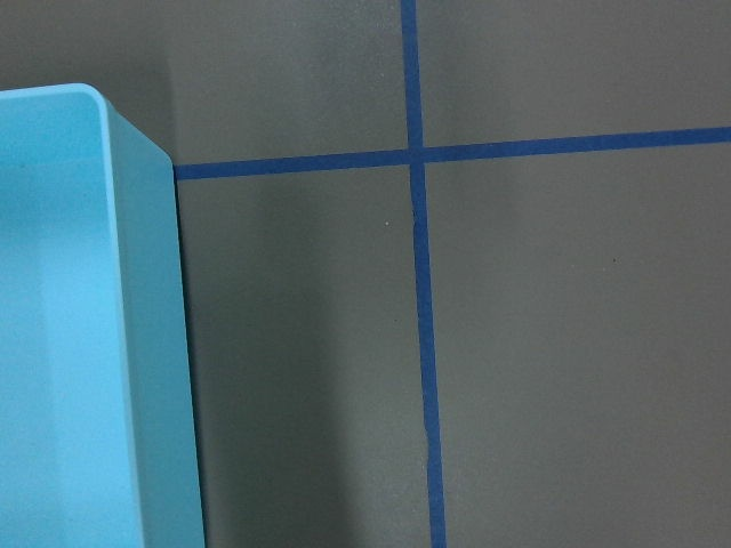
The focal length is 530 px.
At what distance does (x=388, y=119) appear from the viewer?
0.359 m

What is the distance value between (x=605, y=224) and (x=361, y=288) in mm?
170

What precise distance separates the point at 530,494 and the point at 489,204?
0.654ft

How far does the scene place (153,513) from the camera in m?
0.276

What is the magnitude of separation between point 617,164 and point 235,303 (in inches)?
10.84

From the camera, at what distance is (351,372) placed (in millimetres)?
362

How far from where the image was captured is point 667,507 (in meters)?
0.355

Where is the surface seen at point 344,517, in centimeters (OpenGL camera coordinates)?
(-1.5, -17.0, -36.3)

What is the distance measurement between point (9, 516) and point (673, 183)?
0.515m

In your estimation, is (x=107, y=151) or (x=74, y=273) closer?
(x=107, y=151)

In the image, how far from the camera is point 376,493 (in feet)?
1.188

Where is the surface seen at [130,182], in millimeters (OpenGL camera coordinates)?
(-127, 49, -285)

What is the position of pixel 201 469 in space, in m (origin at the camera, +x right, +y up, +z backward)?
(-0.114, -0.138, -0.367)

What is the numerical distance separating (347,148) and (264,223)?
7.7 cm

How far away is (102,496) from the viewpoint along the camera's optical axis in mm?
368

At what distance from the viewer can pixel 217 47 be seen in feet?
1.193

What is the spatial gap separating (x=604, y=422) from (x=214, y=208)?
30.4 centimetres

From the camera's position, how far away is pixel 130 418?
10.26 inches

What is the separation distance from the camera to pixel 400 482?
361mm

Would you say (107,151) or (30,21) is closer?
(107,151)
